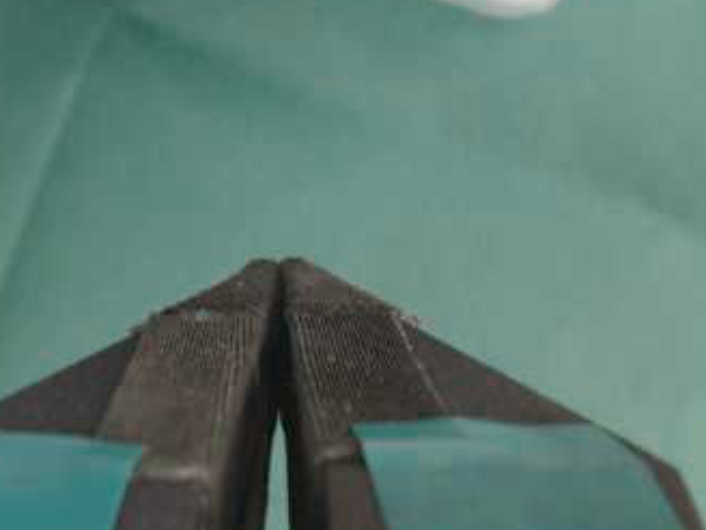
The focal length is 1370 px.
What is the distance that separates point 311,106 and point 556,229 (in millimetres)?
68

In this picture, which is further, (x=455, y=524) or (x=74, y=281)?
(x=74, y=281)

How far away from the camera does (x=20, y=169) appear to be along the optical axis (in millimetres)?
337

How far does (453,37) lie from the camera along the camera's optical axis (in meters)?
0.349

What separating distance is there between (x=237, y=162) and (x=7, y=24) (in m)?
0.068

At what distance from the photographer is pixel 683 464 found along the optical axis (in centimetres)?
34.2

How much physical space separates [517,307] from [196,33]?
106mm

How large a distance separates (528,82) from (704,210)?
5.4cm

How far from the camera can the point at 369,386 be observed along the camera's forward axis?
105mm

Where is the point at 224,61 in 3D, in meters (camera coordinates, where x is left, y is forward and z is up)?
(0.032, 0.344, 0.051)

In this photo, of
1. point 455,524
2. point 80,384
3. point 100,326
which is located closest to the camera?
point 455,524

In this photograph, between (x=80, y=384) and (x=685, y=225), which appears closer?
(x=80, y=384)

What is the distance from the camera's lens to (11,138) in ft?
1.108

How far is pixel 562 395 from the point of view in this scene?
341 millimetres

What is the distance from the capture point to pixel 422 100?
0.346m

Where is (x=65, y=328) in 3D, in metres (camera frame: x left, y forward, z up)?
(0.071, 0.333, -0.016)

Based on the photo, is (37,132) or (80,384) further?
(37,132)

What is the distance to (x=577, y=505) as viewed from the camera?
3.18 inches

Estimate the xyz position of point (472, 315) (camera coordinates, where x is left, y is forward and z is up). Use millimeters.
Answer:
(-29, 341, -12)

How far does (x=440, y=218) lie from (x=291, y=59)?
0.055 meters

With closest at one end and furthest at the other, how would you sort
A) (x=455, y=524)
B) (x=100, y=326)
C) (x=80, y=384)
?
1. (x=455, y=524)
2. (x=80, y=384)
3. (x=100, y=326)

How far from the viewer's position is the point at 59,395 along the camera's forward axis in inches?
3.94
